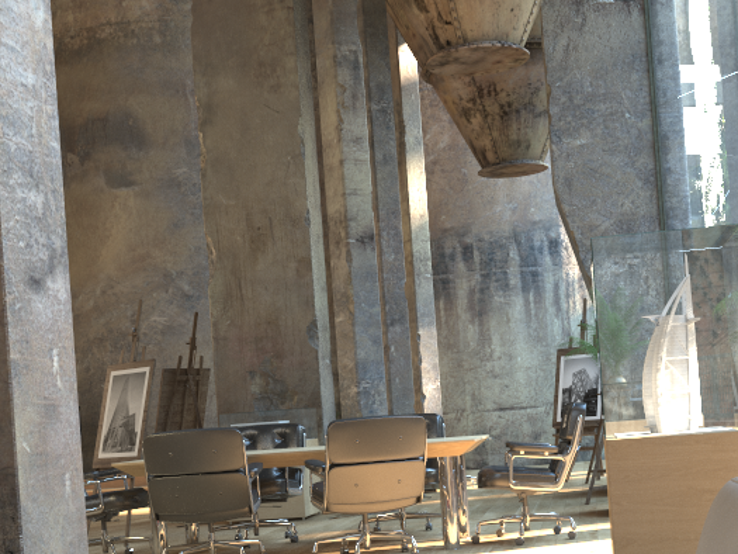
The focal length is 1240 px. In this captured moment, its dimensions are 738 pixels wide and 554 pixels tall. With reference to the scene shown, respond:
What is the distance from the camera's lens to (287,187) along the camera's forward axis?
41.2 ft

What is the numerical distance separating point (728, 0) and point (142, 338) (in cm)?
3338

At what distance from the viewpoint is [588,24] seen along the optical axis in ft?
38.3

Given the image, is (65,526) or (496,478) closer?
(65,526)

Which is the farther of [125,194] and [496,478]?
[125,194]

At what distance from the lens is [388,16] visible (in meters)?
16.6

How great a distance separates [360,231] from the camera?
11539 millimetres

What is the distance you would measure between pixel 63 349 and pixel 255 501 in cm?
212

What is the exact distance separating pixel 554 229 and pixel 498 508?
8.58 metres

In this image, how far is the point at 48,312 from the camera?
5.91 m

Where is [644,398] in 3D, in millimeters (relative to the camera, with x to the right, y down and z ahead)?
(7371, 3259, 32934)

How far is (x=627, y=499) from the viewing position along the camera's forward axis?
492 cm

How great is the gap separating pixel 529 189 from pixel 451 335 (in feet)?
8.11

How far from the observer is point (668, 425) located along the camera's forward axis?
3266 centimetres

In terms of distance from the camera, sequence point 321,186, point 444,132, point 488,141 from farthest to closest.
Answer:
point 321,186, point 444,132, point 488,141

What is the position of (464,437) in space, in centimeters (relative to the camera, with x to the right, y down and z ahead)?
(64, 108, 822)

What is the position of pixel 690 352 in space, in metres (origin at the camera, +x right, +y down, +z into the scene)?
(8.73, 2.05, 33.51)

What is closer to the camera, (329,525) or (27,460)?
(27,460)

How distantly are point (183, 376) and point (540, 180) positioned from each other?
7.90m

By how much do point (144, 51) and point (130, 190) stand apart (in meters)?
2.21

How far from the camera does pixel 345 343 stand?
1146 centimetres

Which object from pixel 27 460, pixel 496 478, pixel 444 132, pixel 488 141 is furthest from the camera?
pixel 444 132

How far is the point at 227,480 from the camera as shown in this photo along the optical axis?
744 cm
